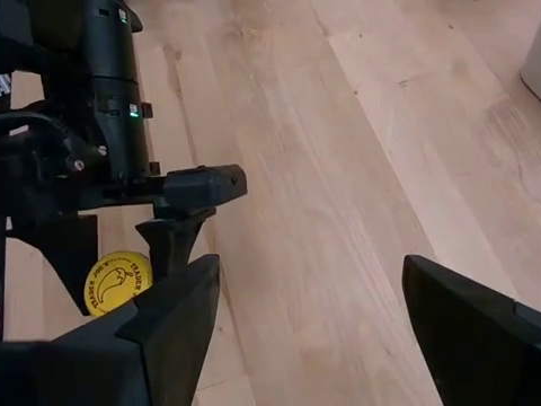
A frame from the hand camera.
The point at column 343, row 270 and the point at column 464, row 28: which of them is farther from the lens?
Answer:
the point at column 464, row 28
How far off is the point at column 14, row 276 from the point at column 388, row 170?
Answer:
40.2cm
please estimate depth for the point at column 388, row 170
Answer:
35.5cm
